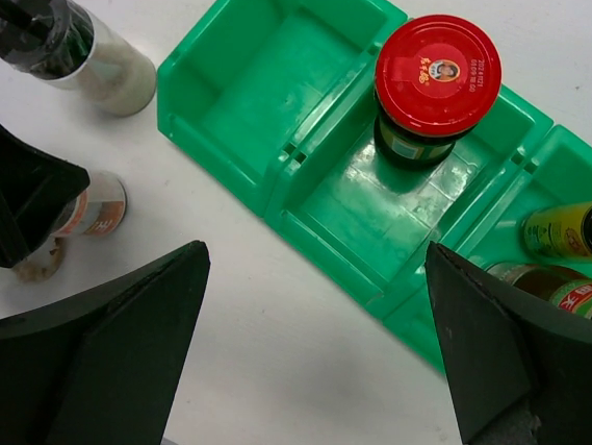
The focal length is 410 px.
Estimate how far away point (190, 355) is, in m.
0.352
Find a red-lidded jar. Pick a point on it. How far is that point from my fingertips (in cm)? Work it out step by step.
Where the fingertips would meet: at (316, 252), depth ≈ 14.9 cm
Red-lidded jar: at (436, 75), depth ≈ 21.3 cm
Ahead = object depth - fingertip depth = 21.3 - 14.9 = 6.4 cm
Right of the fingertips ≈ 6.0 cm
Down from the fingertips ≈ -8.5 cm
Straight-line distance = √(ahead² + right² + down²) = √(6.4² + 6.0² + (-8.5)²) = 12.2 cm
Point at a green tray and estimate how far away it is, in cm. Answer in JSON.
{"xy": [277, 97], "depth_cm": 36.3}
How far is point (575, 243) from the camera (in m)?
0.240
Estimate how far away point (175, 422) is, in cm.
34.7
